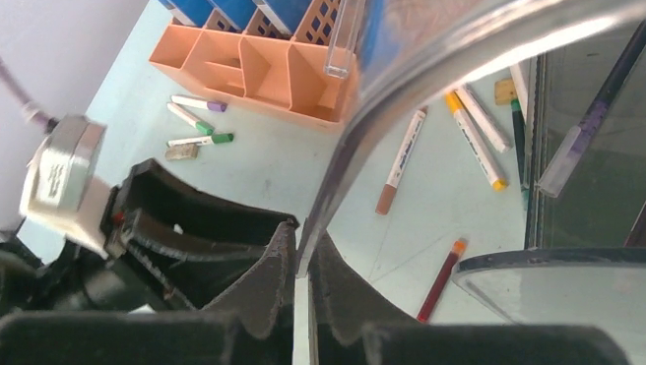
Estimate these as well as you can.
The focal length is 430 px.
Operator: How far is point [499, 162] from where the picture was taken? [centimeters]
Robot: 40.1
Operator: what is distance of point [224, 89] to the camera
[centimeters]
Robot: 58.3
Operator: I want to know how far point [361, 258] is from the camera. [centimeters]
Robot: 43.3
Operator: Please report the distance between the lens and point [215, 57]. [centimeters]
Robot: 56.6
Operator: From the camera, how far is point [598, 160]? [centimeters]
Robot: 35.5
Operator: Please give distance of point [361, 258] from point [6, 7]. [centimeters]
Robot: 76.6
